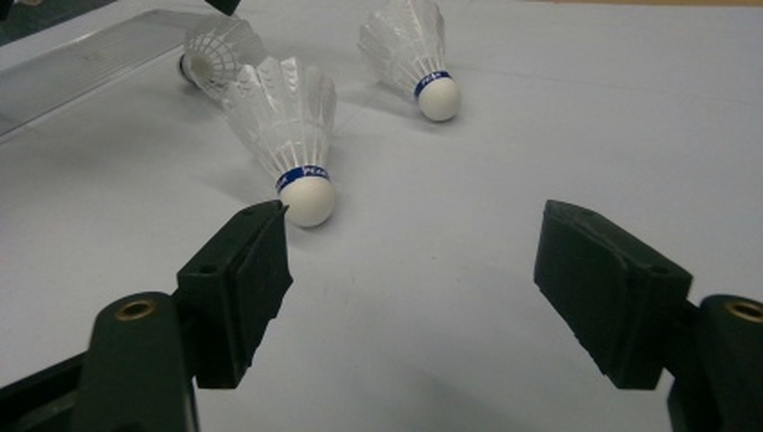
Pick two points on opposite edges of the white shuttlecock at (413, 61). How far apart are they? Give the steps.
Real span ≈ 4.6 cm
Opposite edges: (375, 70), (444, 54)
Apparent span = √((444 - 375)² + (70 - 54)²) = 71 px
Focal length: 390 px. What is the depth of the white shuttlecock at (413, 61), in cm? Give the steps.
Distance from the camera = focal length · real span / apparent span = 390 · 4.6 / 71 = 25.3 cm
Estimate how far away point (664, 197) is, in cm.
18.2
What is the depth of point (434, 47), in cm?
24.2
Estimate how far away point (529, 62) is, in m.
0.289
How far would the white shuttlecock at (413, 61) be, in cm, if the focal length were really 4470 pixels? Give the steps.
Distance from the camera = focal length · real span / apparent span = 4470 · 4.6 / 71 = 289.6 cm
